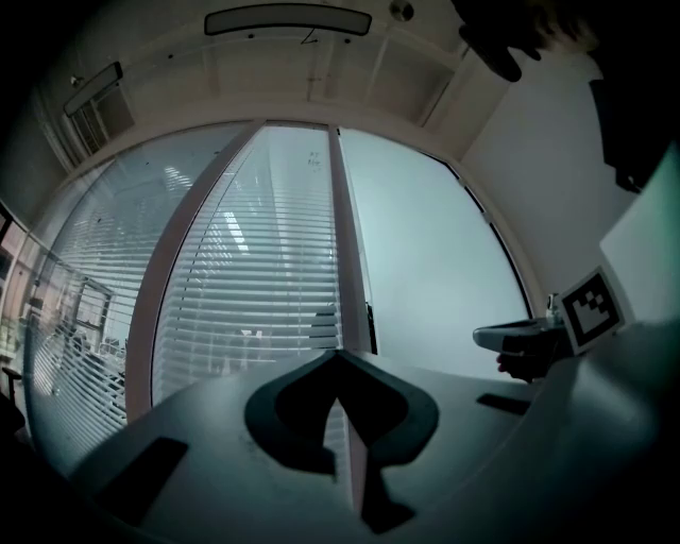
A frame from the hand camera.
[request] how much further is the spot at pixel (x=458, y=293) than the spot at pixel (x=332, y=265) from the cam
[reply] 2.3 inches
[request] Determine the distance from the post seen at (x=350, y=266) to the spot at pixel (x=355, y=266).
[reply] 0.5 inches
[request] Does the post seen at (x=350, y=266) sit beyond the 7 inches mark from the camera? Yes or no?
[reply] Yes
[request] Please give distance of the spot at pixel (x=430, y=357) from the spot at pixel (x=288, y=214).
[reply] 19.9 inches
[request] Can you tell me whether the spot at pixel (x=288, y=214) or the spot at pixel (x=430, y=357) is closer to the camera?
[reply] The spot at pixel (x=430, y=357)
[request] checking depth order, the spot at pixel (x=389, y=252) or the spot at pixel (x=353, y=332) nearer the camera?
[reply] The spot at pixel (x=353, y=332)
[request] What's the camera depth reading for the spot at pixel (x=355, y=266)?
[reply] 14.3 inches
[request] Measure the spot at pixel (x=332, y=265) to the spot at pixel (x=458, y=293), straight line.
[reply] 15.3 inches
